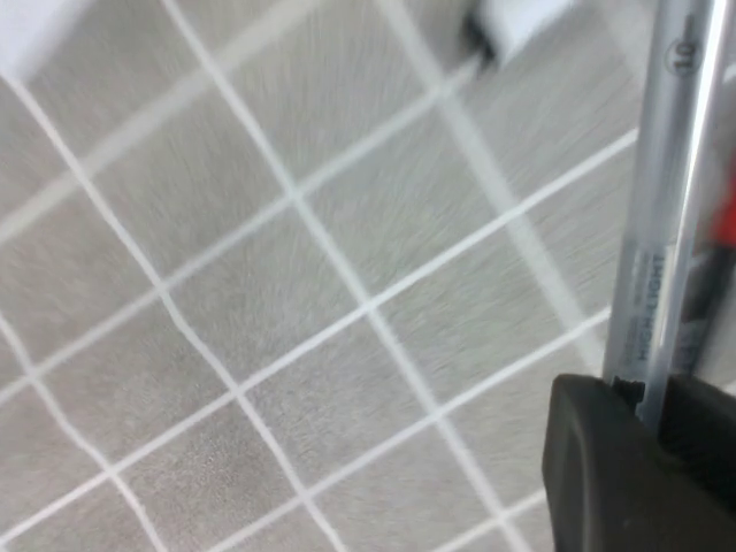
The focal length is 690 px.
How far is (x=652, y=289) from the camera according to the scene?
4.03 inches

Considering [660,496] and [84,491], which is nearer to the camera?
[660,496]

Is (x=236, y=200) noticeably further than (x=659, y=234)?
Yes

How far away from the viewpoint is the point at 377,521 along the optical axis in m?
0.22

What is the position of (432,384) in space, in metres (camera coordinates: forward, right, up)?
(0.208, 0.021, -0.030)

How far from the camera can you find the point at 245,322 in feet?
0.68

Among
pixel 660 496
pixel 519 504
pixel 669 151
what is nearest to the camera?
pixel 660 496

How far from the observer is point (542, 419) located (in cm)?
20.8

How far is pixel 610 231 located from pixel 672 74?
0.10m

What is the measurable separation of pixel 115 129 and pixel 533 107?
0.377ft

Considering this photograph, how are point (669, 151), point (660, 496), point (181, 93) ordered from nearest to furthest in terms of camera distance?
point (660, 496), point (669, 151), point (181, 93)

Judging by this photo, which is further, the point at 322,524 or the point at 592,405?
the point at 322,524

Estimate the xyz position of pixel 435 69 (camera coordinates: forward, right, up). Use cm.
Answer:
(18.7, 2.0, 5.8)

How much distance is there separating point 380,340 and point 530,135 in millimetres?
72

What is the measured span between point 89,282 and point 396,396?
3.83 inches

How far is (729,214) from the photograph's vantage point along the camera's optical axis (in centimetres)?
18.5

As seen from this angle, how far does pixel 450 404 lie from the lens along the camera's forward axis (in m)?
0.21

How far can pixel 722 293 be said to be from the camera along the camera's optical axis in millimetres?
187

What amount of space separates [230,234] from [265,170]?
0.069ft

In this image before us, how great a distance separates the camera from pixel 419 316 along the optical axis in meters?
0.20

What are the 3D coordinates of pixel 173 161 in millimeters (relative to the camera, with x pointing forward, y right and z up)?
(197, -53, 35)

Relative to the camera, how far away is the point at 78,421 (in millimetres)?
218

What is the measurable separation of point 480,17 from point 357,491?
0.14m
